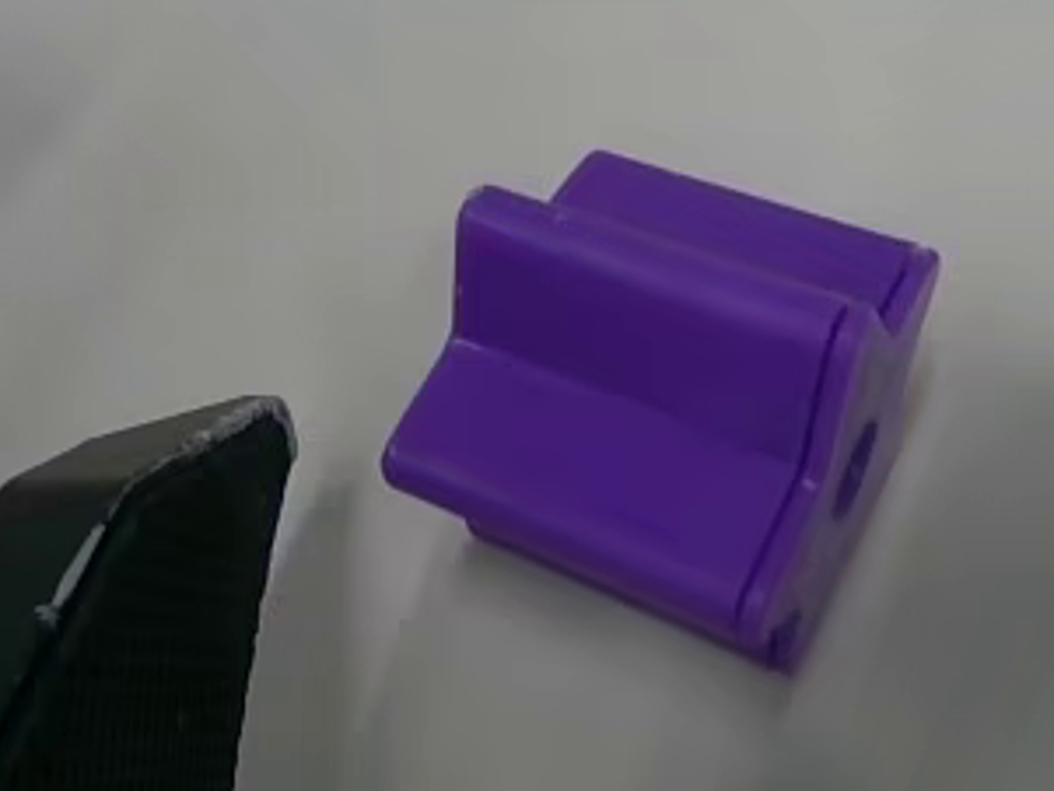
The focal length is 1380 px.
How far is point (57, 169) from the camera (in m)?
0.147
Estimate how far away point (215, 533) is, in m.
0.088
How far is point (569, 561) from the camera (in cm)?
9.3
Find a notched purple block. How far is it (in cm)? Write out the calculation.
Position in the image: (660, 407)
Opposite edges: (453, 332), (887, 468)
Size in pixels = sqrt((887 - 453)^2 + (468 - 332)^2) = 455 px
Actual size ≈ 3.4 cm
Distance from the camera = focal length * actual size / size in pixels = 1380 * 3.4 / 455 = 10.3 cm
